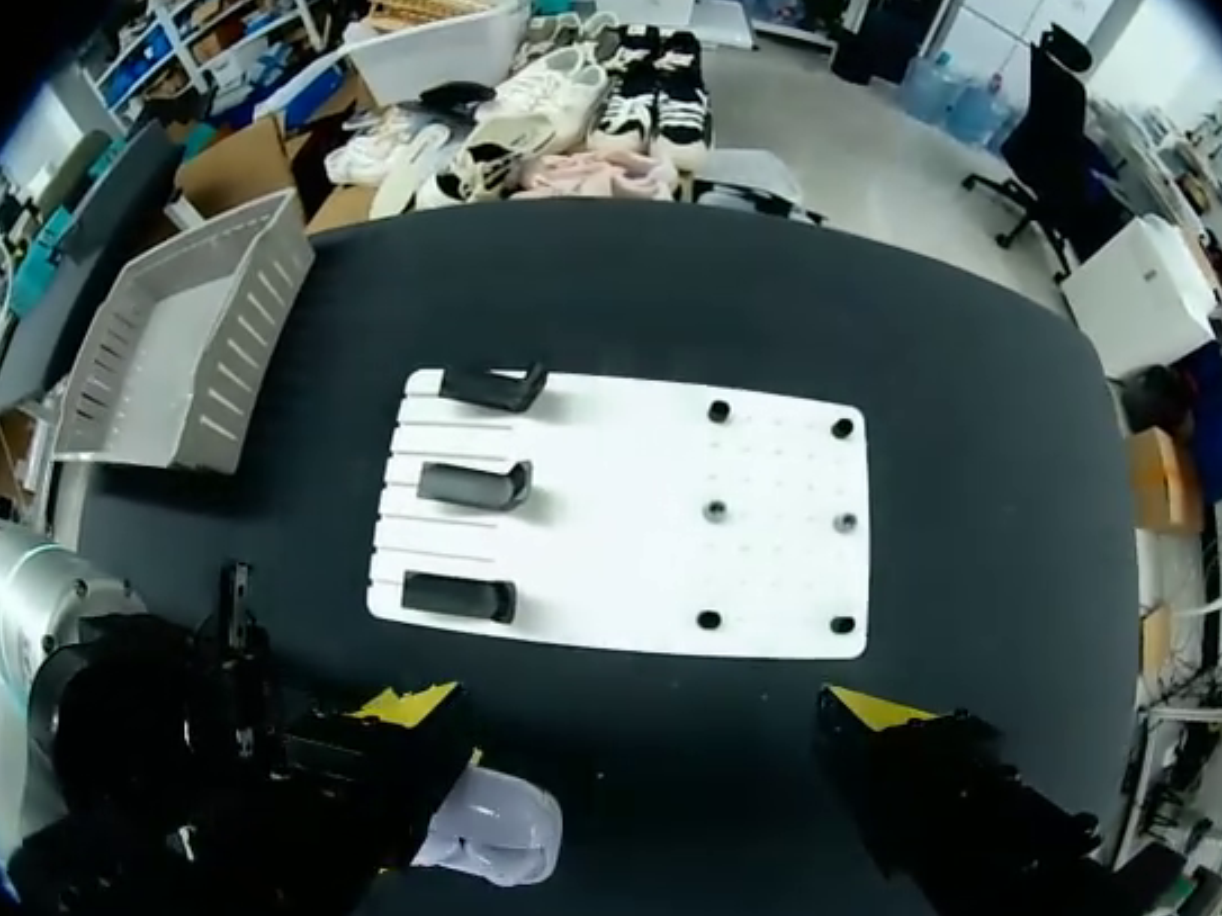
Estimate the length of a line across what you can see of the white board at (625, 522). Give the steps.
True size ≈ 15.8 cm
Edges: (614, 649), (638, 381)
Size in the image = sqrt((638 - 614)^2 + (649 - 381)^2) = 269 px
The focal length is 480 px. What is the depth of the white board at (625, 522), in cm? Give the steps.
Distance from the camera = focal length * true size / size in the image = 480 * 15.8 / 269 = 28.2 cm
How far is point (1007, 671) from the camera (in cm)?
26.2
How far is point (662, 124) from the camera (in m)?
0.586
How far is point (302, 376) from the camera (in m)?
0.284
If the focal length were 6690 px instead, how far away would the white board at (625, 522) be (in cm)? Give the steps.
Distance from the camera = focal length * true size / size in the image = 6690 * 15.8 / 269 = 392.9 cm
